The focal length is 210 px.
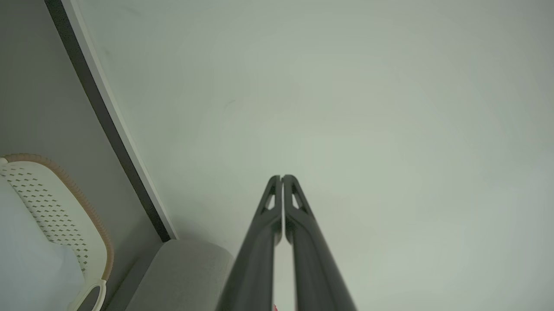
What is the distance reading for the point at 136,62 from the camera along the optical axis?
49.3 cm

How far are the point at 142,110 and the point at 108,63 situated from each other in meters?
0.128

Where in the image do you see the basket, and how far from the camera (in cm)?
(65,202), 36.4 cm

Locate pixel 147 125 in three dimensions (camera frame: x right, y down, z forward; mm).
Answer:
(-363, -111, 584)

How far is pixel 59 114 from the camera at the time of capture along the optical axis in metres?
0.462

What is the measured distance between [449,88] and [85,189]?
0.952 metres

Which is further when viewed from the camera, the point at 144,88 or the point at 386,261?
the point at 386,261

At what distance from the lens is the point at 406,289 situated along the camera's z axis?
0.979m

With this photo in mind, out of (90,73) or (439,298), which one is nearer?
(90,73)

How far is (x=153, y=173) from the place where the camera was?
2.218 ft

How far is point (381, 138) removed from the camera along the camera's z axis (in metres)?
0.582

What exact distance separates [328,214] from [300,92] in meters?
0.441

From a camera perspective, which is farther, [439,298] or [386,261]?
[439,298]

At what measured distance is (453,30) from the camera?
43.5 centimetres

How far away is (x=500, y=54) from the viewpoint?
1.472 feet

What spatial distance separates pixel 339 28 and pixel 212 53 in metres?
0.288

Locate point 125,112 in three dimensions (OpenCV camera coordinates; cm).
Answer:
(-41.3, -14.5, 56.3)

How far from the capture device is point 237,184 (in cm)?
68.9
